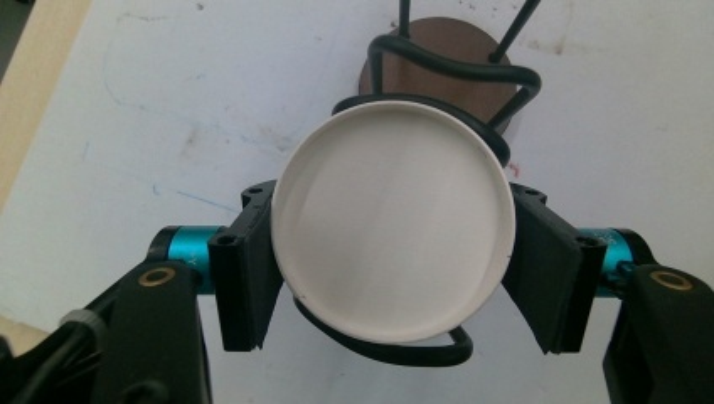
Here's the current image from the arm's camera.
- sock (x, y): can't see any sock
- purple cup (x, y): not in frame
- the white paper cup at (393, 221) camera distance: 0.074 metres
